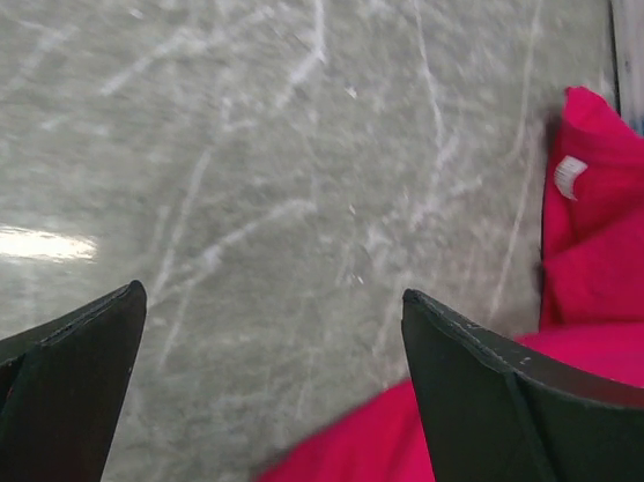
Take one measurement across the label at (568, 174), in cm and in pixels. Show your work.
Actual size ≈ 3.7 cm
Opposite edges: (562, 194), (575, 158)
Apparent size = √((575 − 562)² + (194 − 158)²) = 38 px
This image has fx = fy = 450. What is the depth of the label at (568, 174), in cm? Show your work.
Distance from the camera = focal length × actual size ÷ apparent size = 450 × 3.7 ÷ 38 = 43.8 cm
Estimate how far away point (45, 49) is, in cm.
28.9
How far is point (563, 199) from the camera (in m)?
0.46
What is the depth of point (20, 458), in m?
0.08
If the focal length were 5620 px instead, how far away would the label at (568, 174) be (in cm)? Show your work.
Distance from the camera = focal length × actual size ÷ apparent size = 5620 × 3.7 ÷ 38 = 547.2 cm
